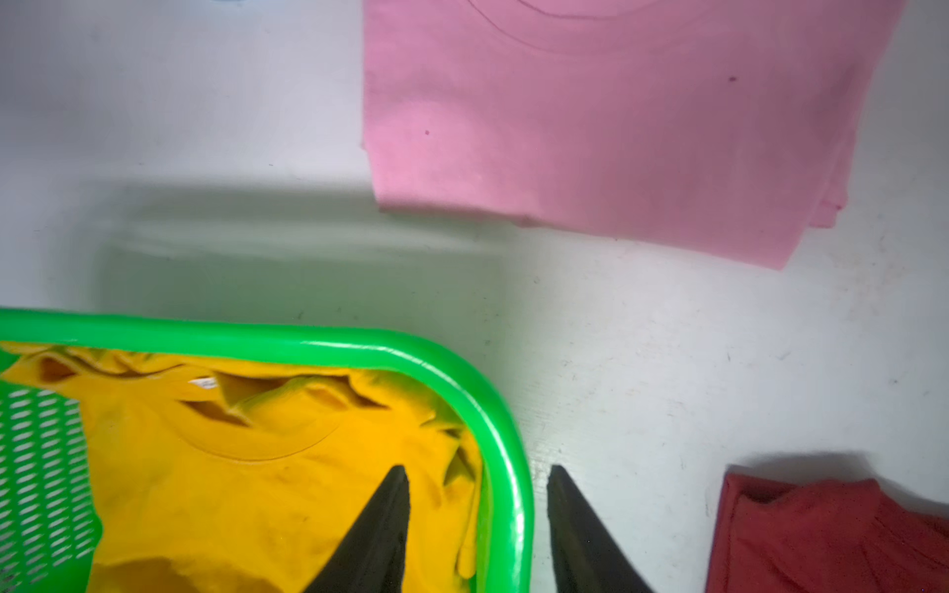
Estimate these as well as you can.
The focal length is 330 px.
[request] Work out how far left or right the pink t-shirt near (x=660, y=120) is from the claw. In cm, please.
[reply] Right by 10.2 centimeters.
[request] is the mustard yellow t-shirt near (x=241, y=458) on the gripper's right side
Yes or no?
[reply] No.
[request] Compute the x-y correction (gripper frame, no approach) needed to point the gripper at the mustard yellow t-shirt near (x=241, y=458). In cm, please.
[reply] Left by 16.0 centimeters and down by 10.8 centimeters.
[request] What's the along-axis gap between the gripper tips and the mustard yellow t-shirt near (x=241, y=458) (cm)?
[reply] About 9.3 centimeters.
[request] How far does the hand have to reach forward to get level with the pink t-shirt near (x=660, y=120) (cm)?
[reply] About 14.3 centimeters.
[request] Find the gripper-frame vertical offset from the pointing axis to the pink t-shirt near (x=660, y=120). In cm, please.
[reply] Up by 8.6 centimeters.
